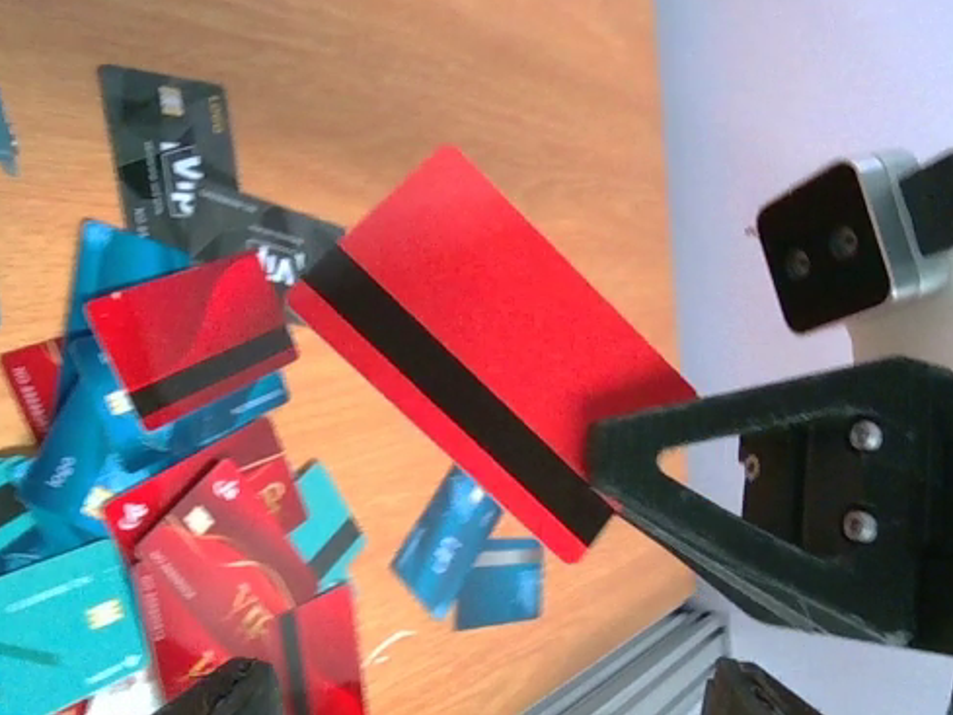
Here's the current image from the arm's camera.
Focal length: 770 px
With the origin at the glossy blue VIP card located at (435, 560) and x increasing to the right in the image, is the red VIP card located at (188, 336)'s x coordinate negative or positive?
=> Negative
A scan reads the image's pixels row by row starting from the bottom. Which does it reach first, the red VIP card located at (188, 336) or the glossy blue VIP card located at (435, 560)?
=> The glossy blue VIP card
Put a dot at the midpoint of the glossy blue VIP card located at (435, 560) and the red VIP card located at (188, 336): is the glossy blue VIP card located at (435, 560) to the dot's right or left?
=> Right
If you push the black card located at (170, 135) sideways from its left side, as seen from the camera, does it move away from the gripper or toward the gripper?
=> Toward the gripper
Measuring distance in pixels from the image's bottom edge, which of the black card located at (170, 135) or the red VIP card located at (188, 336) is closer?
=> The red VIP card
